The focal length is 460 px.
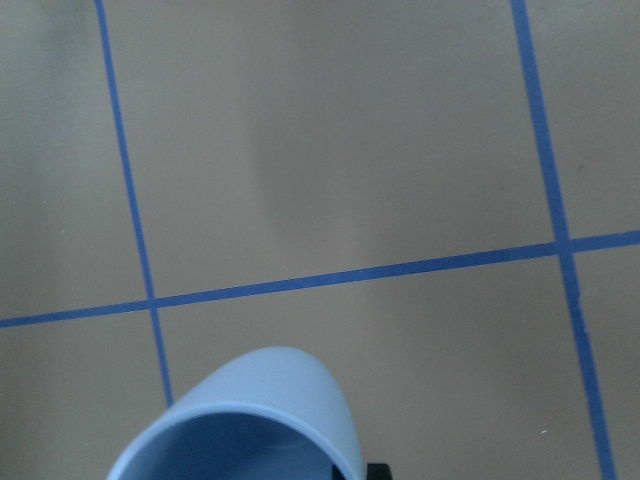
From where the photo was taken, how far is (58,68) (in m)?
0.521

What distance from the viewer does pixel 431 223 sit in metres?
0.381

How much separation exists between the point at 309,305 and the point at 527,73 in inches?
10.30

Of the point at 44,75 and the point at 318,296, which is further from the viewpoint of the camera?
the point at 44,75

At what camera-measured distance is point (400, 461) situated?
0.398 metres

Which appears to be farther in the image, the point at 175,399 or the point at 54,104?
the point at 54,104

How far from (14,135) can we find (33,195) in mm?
78

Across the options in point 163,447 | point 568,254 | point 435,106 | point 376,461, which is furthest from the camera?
point 376,461

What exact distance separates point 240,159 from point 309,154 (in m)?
0.071

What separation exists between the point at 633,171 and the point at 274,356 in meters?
0.295

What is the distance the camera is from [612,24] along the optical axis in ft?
1.080

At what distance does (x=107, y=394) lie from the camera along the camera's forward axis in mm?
517

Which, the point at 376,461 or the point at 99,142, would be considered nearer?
the point at 376,461

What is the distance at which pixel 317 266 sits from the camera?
0.419 metres

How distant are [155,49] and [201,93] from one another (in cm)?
7.5

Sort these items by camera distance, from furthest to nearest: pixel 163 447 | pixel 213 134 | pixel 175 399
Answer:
pixel 175 399, pixel 213 134, pixel 163 447

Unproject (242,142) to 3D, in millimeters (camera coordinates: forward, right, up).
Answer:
(442, -74, 92)

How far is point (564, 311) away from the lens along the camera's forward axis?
34.8cm

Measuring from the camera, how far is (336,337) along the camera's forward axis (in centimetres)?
41.5

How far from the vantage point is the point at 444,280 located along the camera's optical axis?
14.91 inches

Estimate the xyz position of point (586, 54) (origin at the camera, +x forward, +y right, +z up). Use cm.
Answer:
(33.6, 19.5, 13.5)

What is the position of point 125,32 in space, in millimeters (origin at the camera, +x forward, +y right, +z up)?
(486, -206, 218)

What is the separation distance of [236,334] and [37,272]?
0.914 ft
